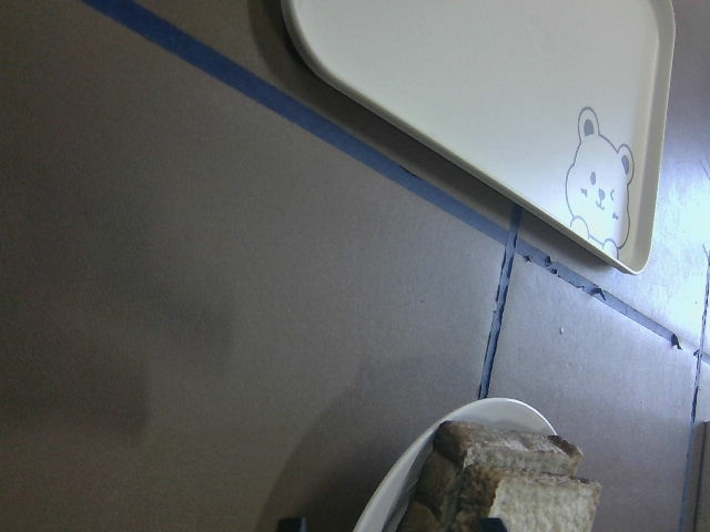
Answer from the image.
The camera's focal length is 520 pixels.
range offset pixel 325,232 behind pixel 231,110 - 1.2 inches.
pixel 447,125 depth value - 11.0 inches.
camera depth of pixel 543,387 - 13.8 inches.
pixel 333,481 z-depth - 9.1 inches.
